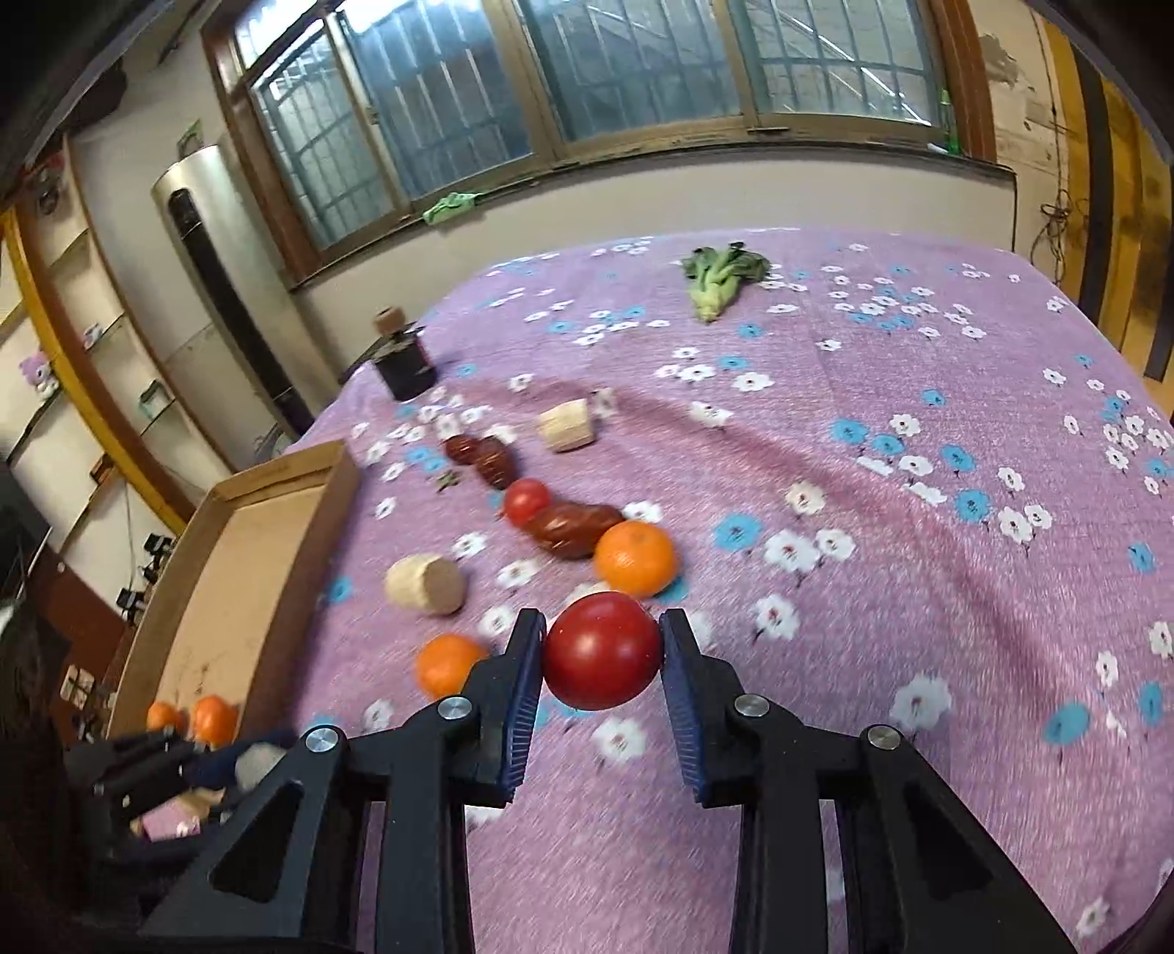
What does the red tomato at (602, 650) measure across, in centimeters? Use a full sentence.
The breadth of the red tomato at (602, 650) is about 3.1cm.
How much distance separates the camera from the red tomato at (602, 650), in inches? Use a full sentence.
The z-distance from the camera to the red tomato at (602, 650) is 4.0in.
